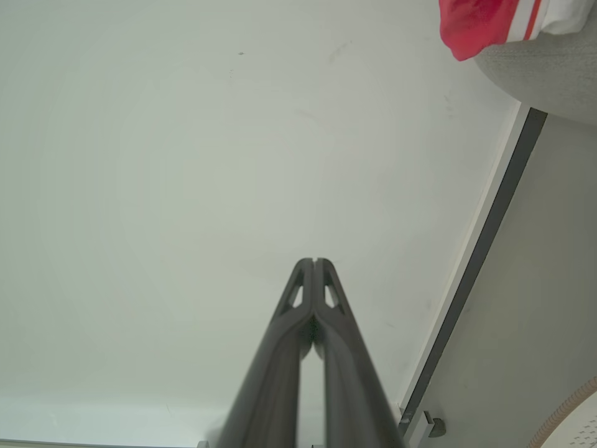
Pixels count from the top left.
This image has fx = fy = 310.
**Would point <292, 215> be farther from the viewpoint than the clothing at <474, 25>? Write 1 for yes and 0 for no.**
1

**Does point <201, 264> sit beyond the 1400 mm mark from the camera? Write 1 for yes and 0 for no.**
0

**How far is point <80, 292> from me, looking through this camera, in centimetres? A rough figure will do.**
about 74 cm

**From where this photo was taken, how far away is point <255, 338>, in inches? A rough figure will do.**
about 32 in

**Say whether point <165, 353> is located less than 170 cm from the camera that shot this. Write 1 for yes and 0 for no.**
1

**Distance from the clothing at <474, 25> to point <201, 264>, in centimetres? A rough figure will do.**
about 66 cm

